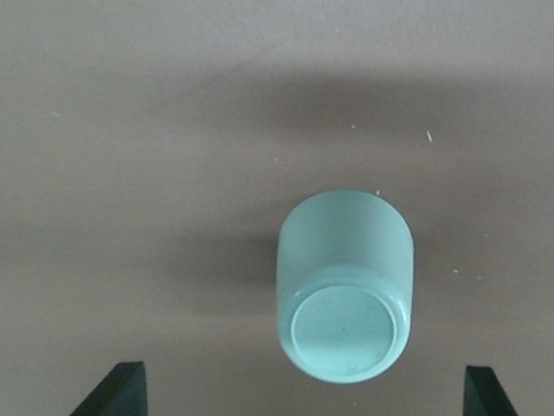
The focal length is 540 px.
**Question:** in gripper frame, up/down to the light blue cup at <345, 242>?
**Answer:** That's 2.3 centimetres up, gripper frame.

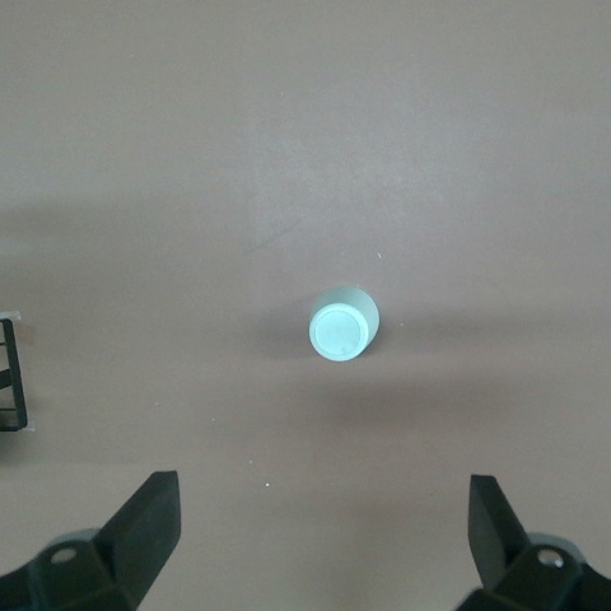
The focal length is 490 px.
**Question:** in gripper frame, up/down to the light blue cup at <343, 327>?
**Answer:** That's 0.6 centimetres up, gripper frame.

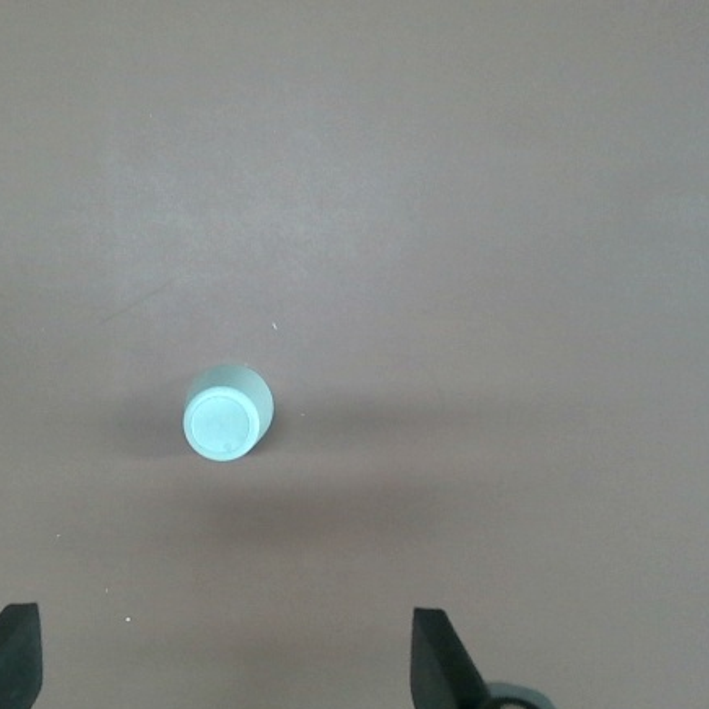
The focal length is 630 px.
**Question:** in gripper frame, up/down to the light blue cup?
**Answer:** That's 1.2 centimetres up, gripper frame.

